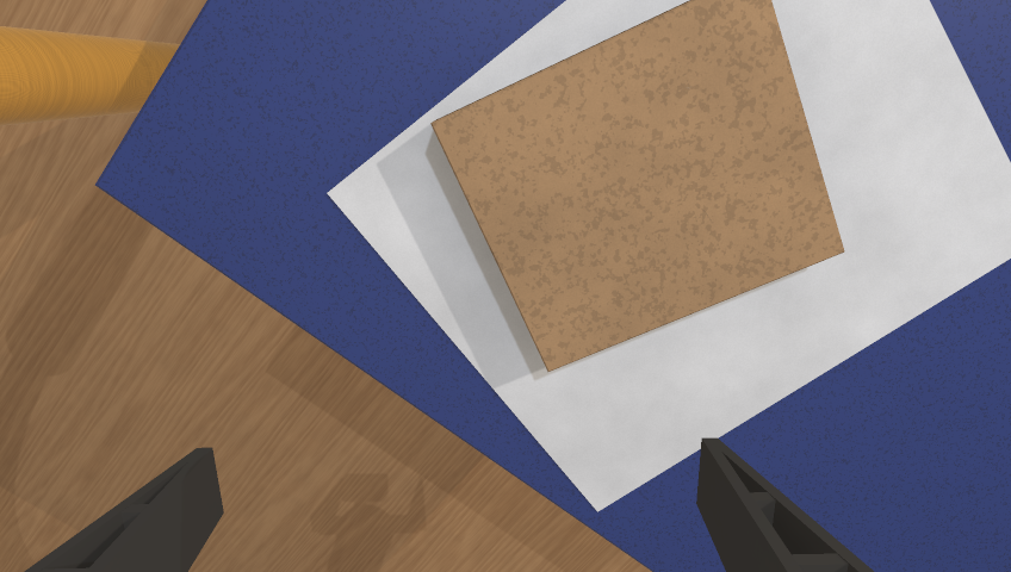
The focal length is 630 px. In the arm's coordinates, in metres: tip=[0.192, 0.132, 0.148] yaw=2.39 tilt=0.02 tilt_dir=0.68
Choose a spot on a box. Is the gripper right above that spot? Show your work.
Box: at (645, 176)
Going straight down, the gripper lands at: (485, 234)
Offset right in the picture ~ 0.073 m
Offset up in the picture ~ 0.031 m
Picture right, in the arm's axes = (cos(yaw), sin(yaw)) = (cos(2.39), sin(2.39)) = (-0.731, 0.683)
Picture up, in the arm's axes = (-sin(yaw), cos(yaw)) = (-0.683, -0.731)
Move = offset right * picture right + offset up * picture up = 0.073 * (-0.731, 0.683) + 0.031 * (-0.683, -0.731) = (-0.075, 0.027) m
Target = tip + move = (0.192, 0.132) + (-0.075, 0.027) = (0.117, 0.159) m
Distance to move = sqrt((-0.075)**2 + 0.027**2) = 0.080 m
Lined up (within 0.02 m)? 0.080 >= 0.02, so no
